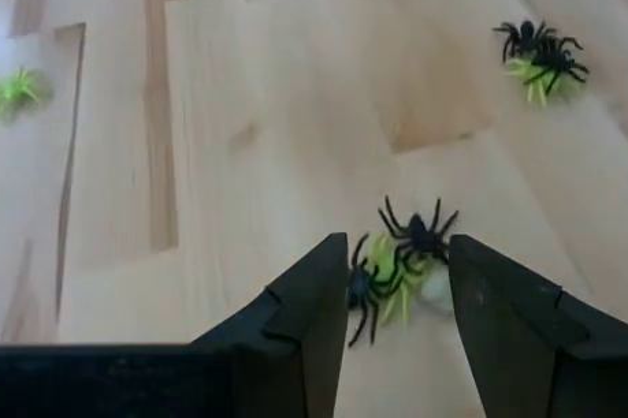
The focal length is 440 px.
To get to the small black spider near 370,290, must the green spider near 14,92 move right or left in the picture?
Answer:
right
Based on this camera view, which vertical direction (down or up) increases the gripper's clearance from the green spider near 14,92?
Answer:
down
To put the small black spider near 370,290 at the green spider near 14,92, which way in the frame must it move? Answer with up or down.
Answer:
up
